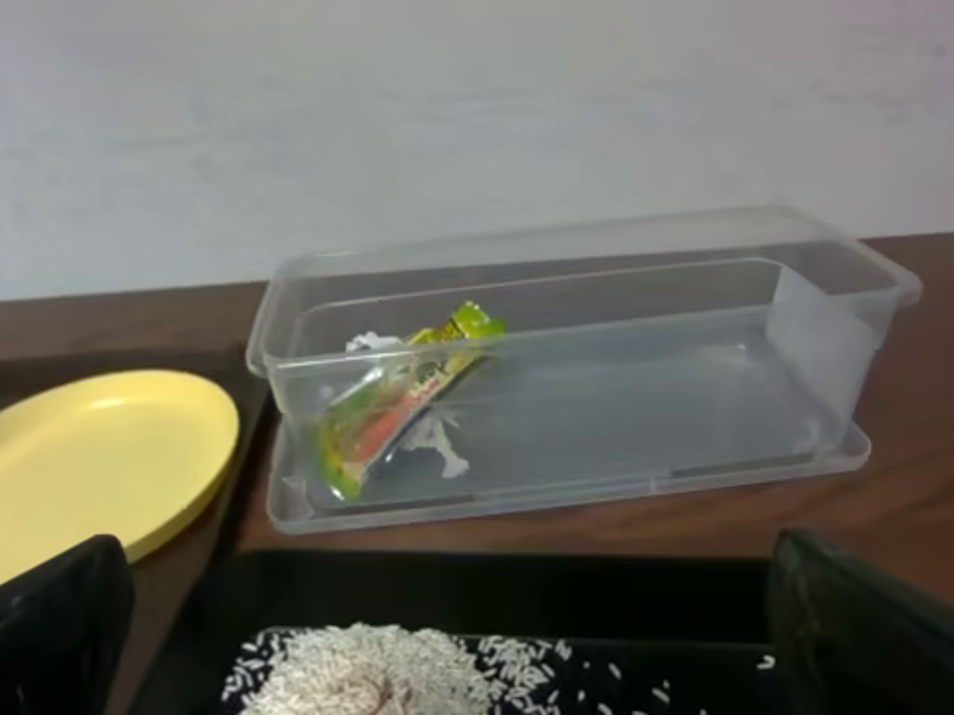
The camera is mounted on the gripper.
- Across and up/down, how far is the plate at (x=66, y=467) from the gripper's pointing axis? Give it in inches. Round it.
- left: 9 in, then down: 6 in
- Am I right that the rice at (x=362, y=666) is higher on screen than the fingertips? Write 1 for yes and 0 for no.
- 0
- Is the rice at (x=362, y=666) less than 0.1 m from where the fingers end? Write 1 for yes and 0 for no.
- 0
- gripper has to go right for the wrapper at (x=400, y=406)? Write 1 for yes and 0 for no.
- 0
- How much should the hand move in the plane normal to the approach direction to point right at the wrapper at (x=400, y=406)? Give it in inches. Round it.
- left: 1 in, then down: 4 in
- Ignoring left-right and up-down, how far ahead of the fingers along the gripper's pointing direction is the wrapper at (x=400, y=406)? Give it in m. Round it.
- approximately 0.22 m
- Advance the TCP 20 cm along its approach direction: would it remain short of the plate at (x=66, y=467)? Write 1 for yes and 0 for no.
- 1
